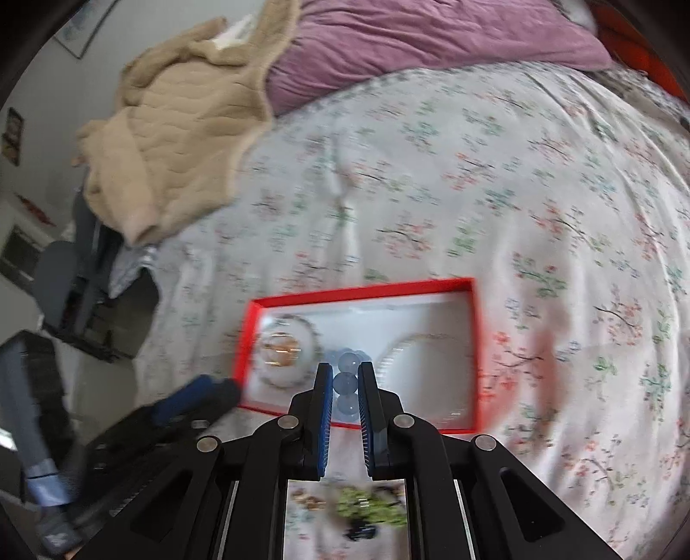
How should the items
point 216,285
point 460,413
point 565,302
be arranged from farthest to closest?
point 216,285 → point 565,302 → point 460,413

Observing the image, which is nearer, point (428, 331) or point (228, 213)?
point (428, 331)

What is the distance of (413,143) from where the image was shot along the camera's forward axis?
263 millimetres

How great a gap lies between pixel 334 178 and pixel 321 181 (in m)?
0.019

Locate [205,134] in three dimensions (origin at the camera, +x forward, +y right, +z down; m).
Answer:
(0.434, -0.308, -0.368)

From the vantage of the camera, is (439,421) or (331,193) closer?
(439,421)

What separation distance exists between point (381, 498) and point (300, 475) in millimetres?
146

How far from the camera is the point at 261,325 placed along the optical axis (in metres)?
0.224

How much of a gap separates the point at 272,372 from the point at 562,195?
12.32 inches

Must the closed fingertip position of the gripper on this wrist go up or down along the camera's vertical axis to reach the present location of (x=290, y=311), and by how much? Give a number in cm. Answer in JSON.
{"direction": "up", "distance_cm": 3.0}

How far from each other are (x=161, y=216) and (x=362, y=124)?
1.710 ft

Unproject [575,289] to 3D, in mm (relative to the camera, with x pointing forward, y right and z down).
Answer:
(155, 184, -11)

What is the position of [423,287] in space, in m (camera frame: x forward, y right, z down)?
(0.168, 0.050, -0.010)

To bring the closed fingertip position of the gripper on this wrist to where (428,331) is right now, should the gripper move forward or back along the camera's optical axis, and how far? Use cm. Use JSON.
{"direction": "forward", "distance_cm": 3.9}

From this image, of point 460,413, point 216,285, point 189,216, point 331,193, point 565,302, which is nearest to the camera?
point 460,413

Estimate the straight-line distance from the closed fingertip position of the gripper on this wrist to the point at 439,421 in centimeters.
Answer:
6.1

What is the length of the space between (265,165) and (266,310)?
271 mm

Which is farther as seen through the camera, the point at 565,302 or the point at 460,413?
the point at 565,302

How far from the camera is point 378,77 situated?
0.349m

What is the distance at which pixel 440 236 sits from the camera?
22.9 cm

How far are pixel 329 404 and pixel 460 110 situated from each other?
1.128 ft

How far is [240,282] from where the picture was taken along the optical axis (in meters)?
0.320

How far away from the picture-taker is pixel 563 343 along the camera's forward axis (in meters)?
0.148

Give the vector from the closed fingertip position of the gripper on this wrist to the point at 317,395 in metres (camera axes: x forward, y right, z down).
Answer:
(-0.034, -0.012, -0.002)

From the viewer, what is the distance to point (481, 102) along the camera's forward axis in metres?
0.231

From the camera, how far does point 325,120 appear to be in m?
0.333

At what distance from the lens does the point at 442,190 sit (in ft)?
0.808
